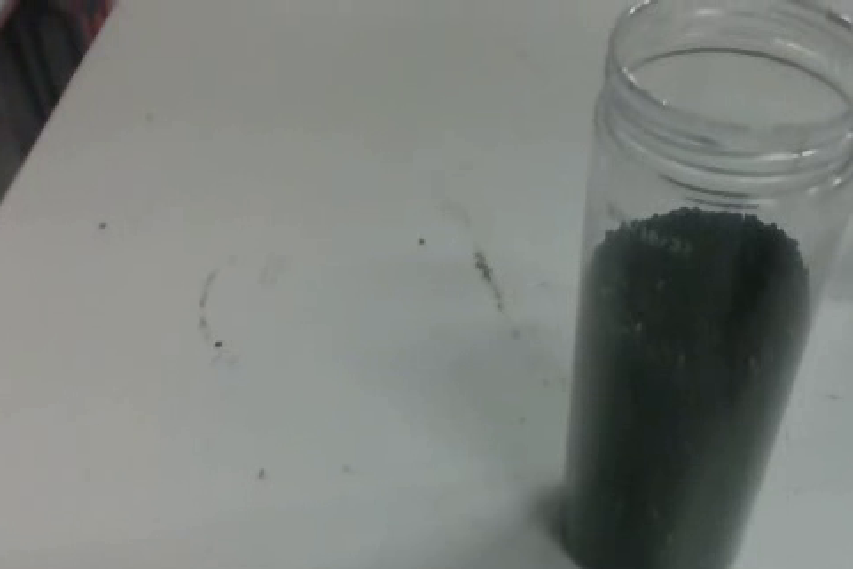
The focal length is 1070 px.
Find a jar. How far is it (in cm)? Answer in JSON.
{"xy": [736, 105], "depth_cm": 25.5}
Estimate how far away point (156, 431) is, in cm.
39.5
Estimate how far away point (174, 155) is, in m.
0.509
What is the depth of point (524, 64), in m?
0.572
